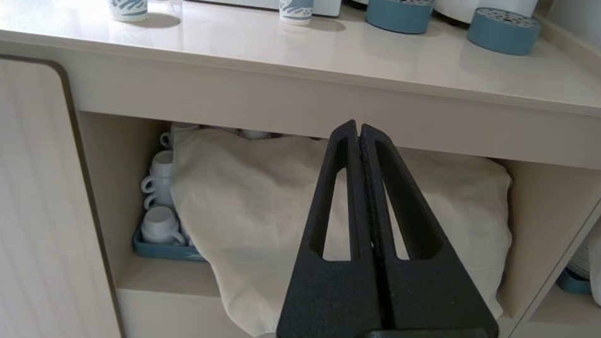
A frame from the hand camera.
Let me check the distance from the point at (544, 337) to the point at (240, 307). [cm] Approximately 65.1cm
What distance is the point at (82, 293) from the camera at, in cm? Approximately 78.9cm
Estimate the distance between the camera and the point at (164, 20). [cm] Approximately 61.8cm
what's the real distance the point at (260, 52) to the point at (82, 293)
[cm] Approximately 56.6cm
At what distance from the camera does the point at (65, 246) appear, in cm? Approximately 72.0cm
